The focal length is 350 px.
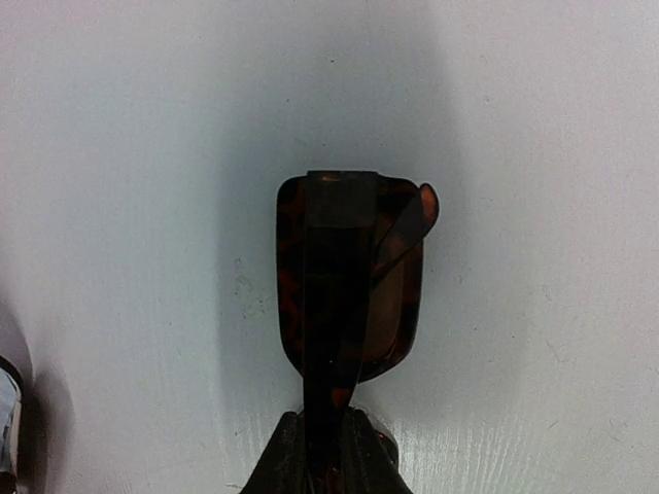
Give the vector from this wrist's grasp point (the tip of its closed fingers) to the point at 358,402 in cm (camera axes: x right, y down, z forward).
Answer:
(1.2, 0.2, 1.9)

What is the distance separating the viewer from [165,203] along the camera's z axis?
0.12m

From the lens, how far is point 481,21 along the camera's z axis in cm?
10.0

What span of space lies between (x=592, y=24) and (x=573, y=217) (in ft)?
0.27

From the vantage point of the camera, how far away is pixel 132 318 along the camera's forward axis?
130 mm

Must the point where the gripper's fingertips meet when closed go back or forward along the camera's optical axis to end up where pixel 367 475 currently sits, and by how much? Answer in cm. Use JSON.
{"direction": "back", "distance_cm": 3.3}

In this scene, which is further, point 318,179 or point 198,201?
point 198,201

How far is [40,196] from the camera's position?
0.14 metres

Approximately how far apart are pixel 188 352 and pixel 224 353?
0.02 m

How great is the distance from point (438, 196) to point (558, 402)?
0.09 meters

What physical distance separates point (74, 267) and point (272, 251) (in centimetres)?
10.0

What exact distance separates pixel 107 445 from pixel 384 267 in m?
0.16

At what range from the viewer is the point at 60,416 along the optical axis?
0.478 feet

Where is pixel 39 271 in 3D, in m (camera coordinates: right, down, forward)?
(-0.146, 0.012, 0.142)

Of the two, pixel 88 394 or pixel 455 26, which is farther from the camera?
pixel 88 394

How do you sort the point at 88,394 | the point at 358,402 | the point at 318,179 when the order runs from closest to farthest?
1. the point at 318,179
2. the point at 358,402
3. the point at 88,394

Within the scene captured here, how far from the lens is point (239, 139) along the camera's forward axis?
11.8 centimetres

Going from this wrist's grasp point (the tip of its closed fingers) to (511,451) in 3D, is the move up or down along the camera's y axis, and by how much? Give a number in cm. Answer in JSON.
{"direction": "down", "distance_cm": 2.4}

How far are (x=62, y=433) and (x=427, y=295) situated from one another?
209 mm

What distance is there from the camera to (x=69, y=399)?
0.14 metres

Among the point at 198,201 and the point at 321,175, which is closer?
the point at 321,175

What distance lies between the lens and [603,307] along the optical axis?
9.6 cm

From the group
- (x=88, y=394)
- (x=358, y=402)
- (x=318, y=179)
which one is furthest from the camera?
(x=88, y=394)

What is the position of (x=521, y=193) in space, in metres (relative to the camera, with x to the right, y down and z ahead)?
(0.064, -0.017, 0.101)

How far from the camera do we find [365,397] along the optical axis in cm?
11.3

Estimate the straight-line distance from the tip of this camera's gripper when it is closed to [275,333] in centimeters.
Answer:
3.6

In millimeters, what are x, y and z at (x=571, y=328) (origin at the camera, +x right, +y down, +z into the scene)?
(85, 28, 99)
